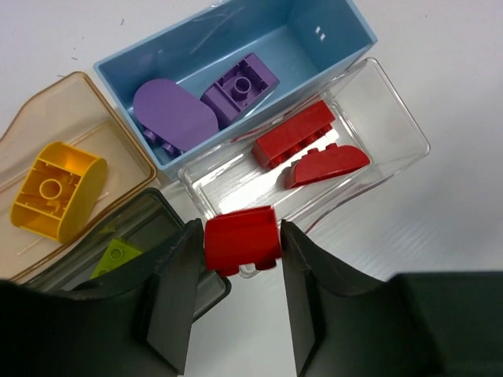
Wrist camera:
[INFO] fingertip approach distance the dark grey bin located at (153, 212) (cm): 6
[INFO] distance camera to the blue bin located at (334, 31) (cm): 23
[INFO] the red lego located at (242, 242) camera distance (cm): 14
